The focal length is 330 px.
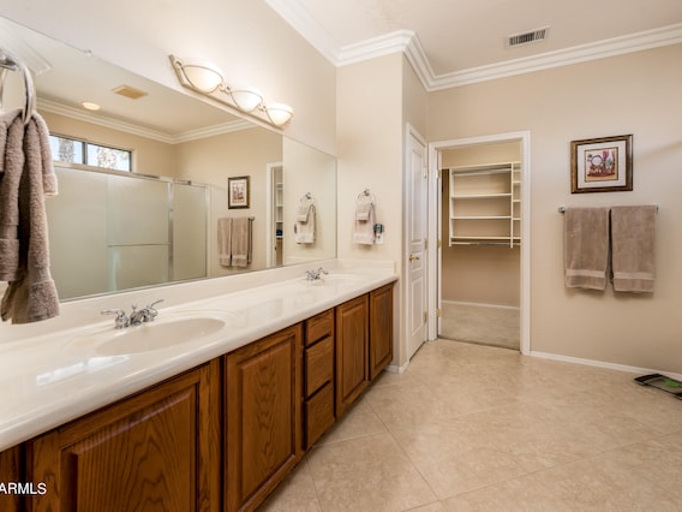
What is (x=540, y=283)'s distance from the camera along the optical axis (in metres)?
3.02

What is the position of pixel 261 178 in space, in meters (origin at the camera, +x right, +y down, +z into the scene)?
(-0.50, -0.49, 2.06)

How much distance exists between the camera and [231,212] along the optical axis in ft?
6.08

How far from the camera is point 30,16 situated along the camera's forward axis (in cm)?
109

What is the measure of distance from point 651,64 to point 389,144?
2.17 metres

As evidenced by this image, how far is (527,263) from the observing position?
3034 millimetres

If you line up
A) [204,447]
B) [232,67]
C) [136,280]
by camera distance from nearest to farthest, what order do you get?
[204,447]
[136,280]
[232,67]

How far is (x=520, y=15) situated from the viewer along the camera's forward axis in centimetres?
239

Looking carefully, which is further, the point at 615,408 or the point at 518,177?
the point at 518,177

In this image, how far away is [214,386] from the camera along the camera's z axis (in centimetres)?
106

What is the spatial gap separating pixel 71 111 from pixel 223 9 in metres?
1.04

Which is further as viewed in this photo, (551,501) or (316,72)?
(316,72)

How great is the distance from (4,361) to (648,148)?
3955mm

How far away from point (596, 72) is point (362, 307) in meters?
2.85

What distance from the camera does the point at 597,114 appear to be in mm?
2767

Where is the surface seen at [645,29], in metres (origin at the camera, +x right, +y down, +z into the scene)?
(2.37, -1.76, 2.54)

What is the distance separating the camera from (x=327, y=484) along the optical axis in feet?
4.99

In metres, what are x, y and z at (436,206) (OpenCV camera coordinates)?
(1.01, -0.53, 3.46)

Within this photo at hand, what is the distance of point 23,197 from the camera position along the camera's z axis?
0.71 m

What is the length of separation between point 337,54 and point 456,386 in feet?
9.42

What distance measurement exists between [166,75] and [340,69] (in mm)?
1778

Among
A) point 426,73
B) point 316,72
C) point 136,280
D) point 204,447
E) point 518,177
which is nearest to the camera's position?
point 204,447

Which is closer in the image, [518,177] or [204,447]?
[204,447]
